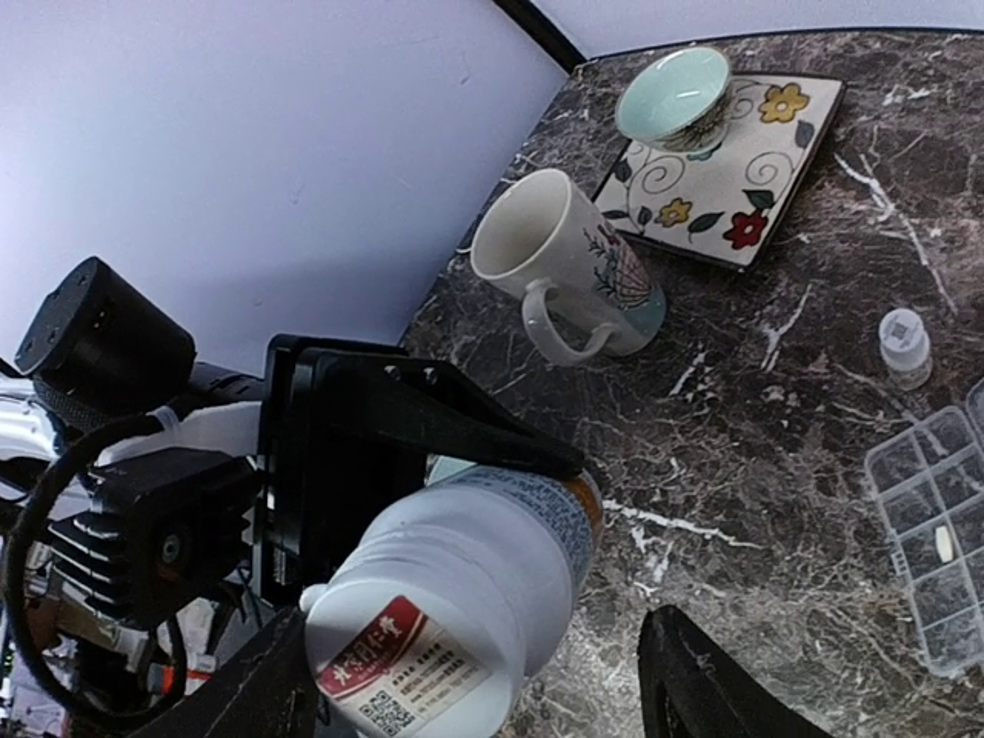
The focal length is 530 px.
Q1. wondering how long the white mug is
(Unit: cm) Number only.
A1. 15.4

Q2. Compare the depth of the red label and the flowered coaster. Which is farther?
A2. flowered coaster

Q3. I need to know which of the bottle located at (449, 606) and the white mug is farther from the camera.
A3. white mug

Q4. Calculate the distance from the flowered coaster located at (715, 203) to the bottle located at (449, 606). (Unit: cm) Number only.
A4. 41.0

